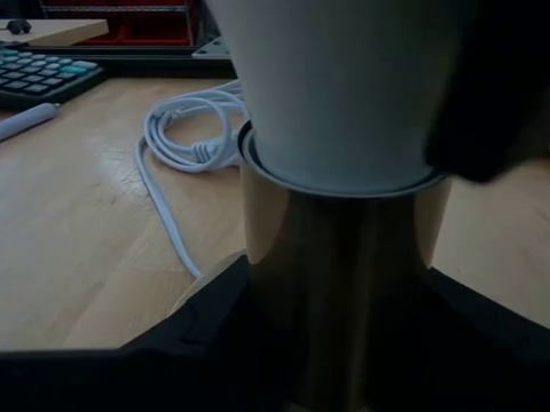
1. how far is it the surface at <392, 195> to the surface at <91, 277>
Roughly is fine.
Roughly 15 centimetres.
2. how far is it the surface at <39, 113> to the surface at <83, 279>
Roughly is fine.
Roughly 18 centimetres.
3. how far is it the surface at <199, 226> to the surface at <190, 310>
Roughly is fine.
Roughly 12 centimetres.
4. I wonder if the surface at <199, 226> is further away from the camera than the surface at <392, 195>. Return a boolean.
True
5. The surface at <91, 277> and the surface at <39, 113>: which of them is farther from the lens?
The surface at <39, 113>.
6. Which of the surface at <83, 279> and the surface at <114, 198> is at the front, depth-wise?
The surface at <83, 279>.
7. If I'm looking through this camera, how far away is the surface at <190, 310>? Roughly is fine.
Roughly 7 centimetres.
